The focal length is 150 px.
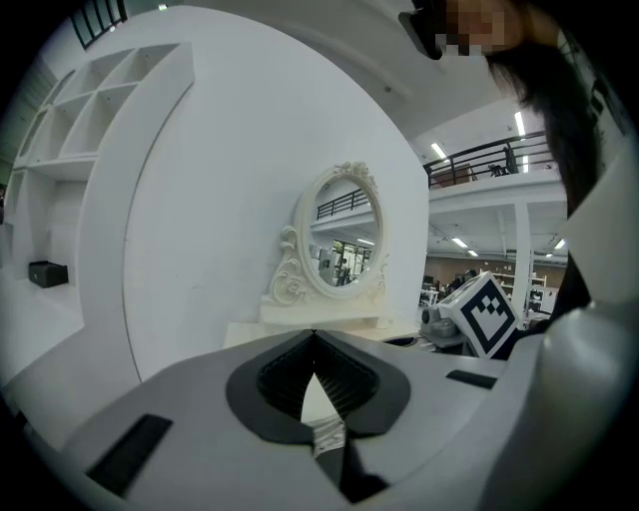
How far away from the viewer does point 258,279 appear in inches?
23.91

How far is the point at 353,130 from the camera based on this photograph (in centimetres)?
77.7

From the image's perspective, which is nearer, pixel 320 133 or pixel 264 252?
pixel 264 252

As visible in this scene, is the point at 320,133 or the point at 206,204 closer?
the point at 206,204

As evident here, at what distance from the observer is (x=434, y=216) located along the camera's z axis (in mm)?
2934

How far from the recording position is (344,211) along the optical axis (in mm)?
777

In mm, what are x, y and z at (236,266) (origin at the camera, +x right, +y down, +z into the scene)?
(-337, 46, 570)

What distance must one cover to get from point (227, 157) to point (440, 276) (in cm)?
796.7

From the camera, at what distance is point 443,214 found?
2.619 metres

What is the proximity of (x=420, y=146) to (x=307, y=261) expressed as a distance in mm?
6162

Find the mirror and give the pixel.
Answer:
[338,244]

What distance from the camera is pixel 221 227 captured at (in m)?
0.538

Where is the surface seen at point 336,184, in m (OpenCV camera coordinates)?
(0.093, -0.364, 0.719)

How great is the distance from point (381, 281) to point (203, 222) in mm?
955

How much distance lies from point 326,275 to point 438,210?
3.238m

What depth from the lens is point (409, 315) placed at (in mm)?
1096

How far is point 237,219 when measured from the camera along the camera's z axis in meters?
0.562
